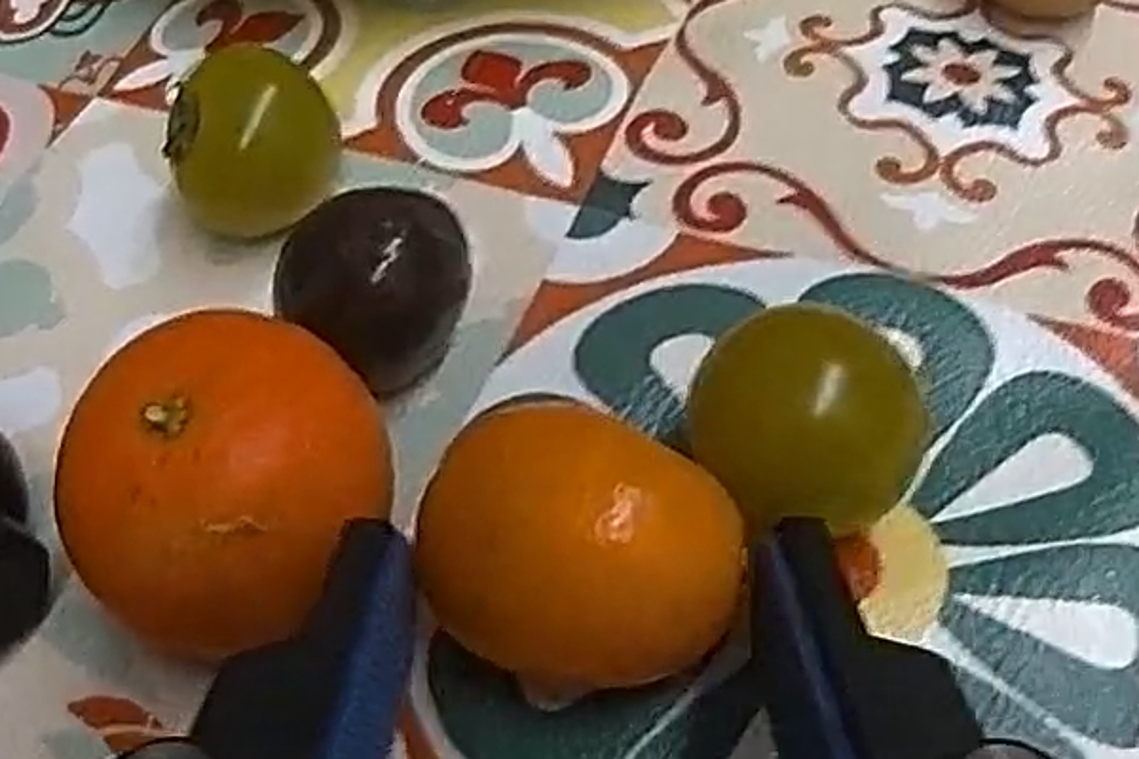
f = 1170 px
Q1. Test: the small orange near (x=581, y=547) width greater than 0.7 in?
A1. Yes

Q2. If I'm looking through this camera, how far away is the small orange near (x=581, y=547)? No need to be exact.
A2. 4 in

